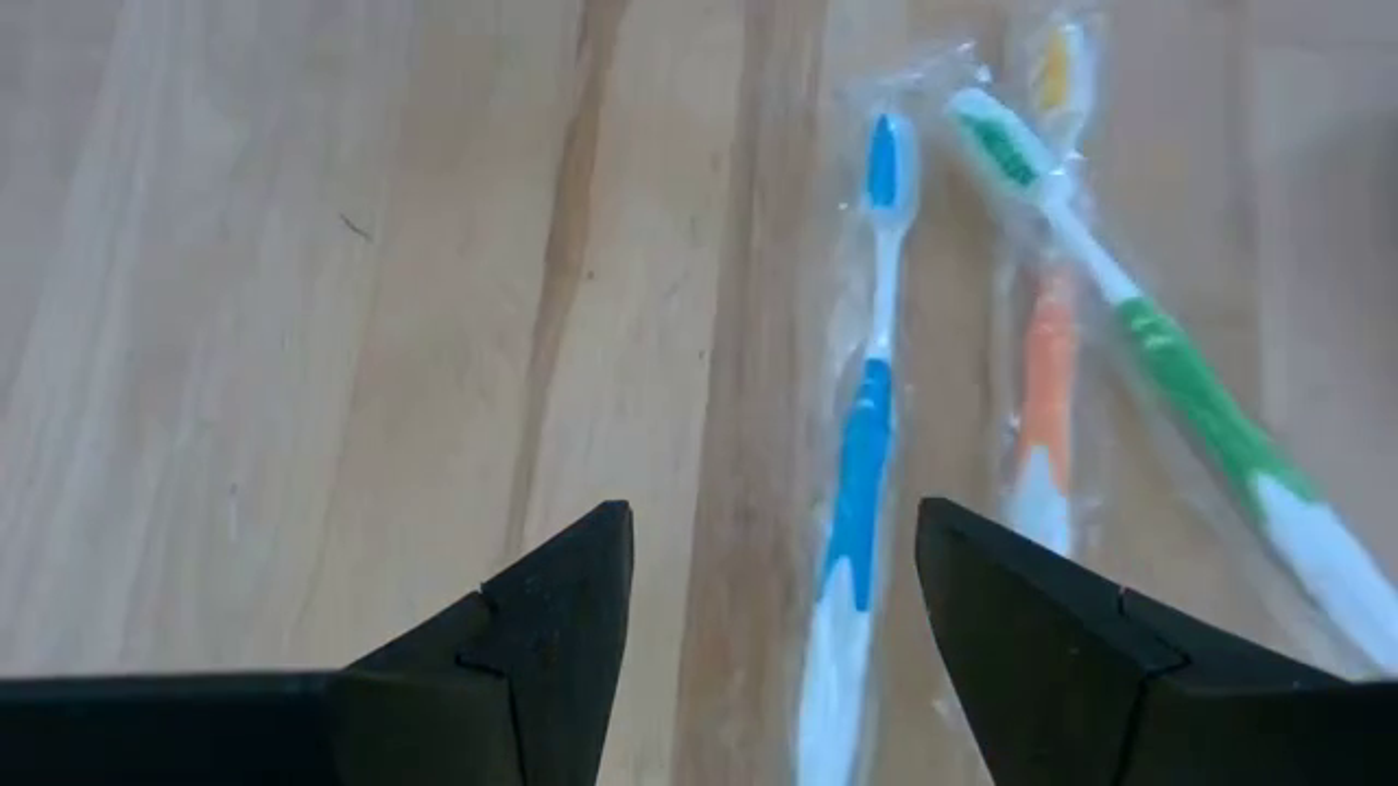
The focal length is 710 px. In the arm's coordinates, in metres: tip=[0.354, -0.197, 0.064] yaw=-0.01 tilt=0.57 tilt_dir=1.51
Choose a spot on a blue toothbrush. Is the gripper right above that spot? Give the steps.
Blue toothbrush: pixel (842, 618)
Where the gripper would land: (739, 535)
Offset right in the image ≈ 0.023 m
Offset up in the image ≈ -0.020 m
Image right, in the arm's axes = (cos(yaw), sin(yaw)) = (cos(-0.01), sin(-0.01)) = (1.000, -0.010)
Image up, in the arm's axes = (-sin(yaw), cos(yaw)) = (0.010, 1.000)
Move = offset right · image right + offset up · image up = 0.023 · (1.000, -0.010) + (-0.020) · (0.010, 1.000) = (0.023, -0.020) m
Target = tip + move = (0.354, -0.197) + (0.023, -0.020) = (0.377, -0.217) m
Distance to move = √(0.023² + (-0.020)²) = 0.030 m
Lined up (within 0.02 m)? 0.030 ≥ 0.02, so no
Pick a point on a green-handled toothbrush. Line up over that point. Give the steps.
Green-handled toothbrush: pixel (1327, 557)
Where the gripper would land: (739, 535)
Offset right in the image ≈ 0.136 m
Offset up in the image ≈ -0.007 m
Image right, in the arm's axes = (cos(yaw), sin(yaw)) = (cos(-0.01), sin(-0.01)) = (1.000, -0.010)
Image up, in the arm's axes = (-sin(yaw), cos(yaw)) = (0.010, 1.000)
Move = offset right · image right + offset up · image up = 0.136 · (1.000, -0.010) + (-0.007) · (0.010, 1.000) = (0.136, -0.008) m
Target = tip + move = (0.354, -0.197) + (0.136, -0.008) = (0.490, -0.205) m
Distance to move = √(0.136² + (-0.008)²) = 0.136 m
Lined up before the move (within 0.02 m)? 0.136 ≥ 0.02, so no
